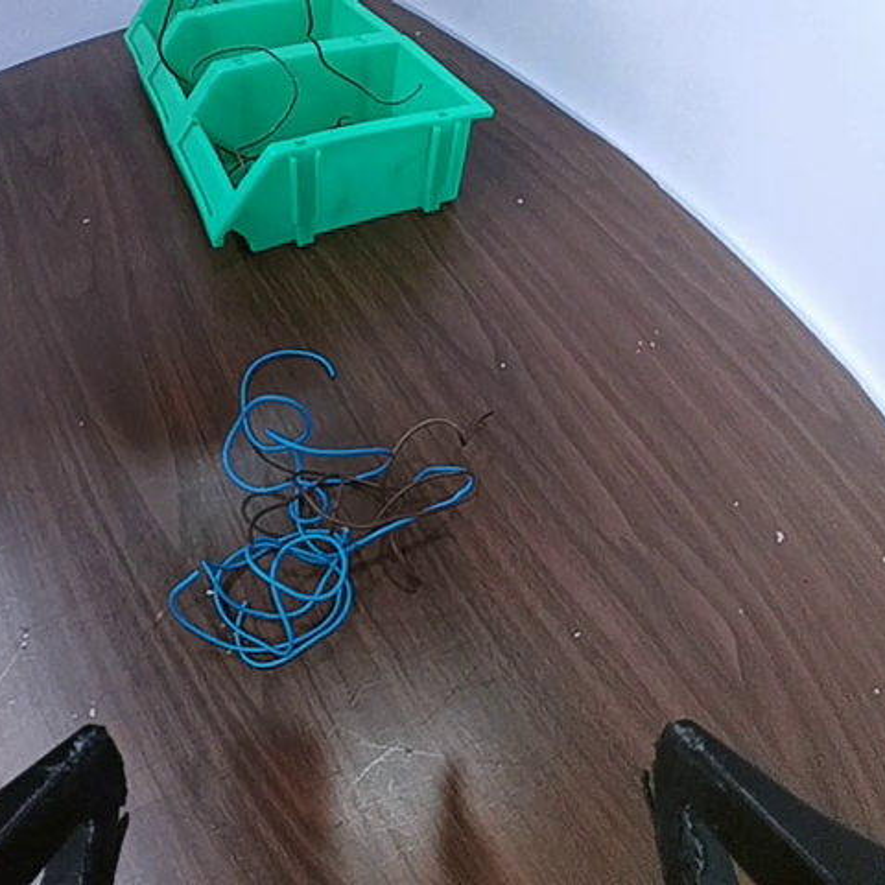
Compared with the jaws, the green bin @ (236,72) is off to the left.
Along the tool axis, the green bin @ (236,72) sits beyond the tool tip by 14.2 inches.
